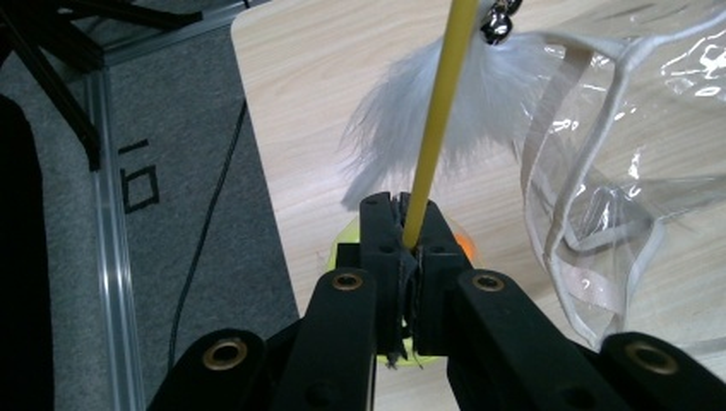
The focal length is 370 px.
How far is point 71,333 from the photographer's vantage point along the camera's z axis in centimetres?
101.9

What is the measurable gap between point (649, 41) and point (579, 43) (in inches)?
1.49

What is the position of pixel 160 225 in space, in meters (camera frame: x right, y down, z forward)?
(-0.584, 0.056, 1.064)

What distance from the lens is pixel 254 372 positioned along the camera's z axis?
55 mm

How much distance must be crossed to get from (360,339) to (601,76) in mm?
387

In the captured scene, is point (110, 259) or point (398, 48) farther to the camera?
point (110, 259)

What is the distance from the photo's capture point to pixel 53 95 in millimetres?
1036

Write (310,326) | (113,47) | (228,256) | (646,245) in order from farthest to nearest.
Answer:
1. (113,47)
2. (228,256)
3. (646,245)
4. (310,326)

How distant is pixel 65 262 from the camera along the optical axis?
3.507 feet

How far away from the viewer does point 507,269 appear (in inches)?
12.48

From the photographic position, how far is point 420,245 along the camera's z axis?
92 millimetres

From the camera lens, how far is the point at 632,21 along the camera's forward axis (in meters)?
0.35

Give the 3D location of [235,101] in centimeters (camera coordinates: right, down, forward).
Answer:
(-38.8, -31.6, 112.7)

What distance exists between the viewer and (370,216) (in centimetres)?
11.5

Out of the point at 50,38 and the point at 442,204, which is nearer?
the point at 442,204

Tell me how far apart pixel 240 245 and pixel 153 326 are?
1.037 feet

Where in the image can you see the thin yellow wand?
[437,129]

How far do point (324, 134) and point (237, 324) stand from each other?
2.526ft
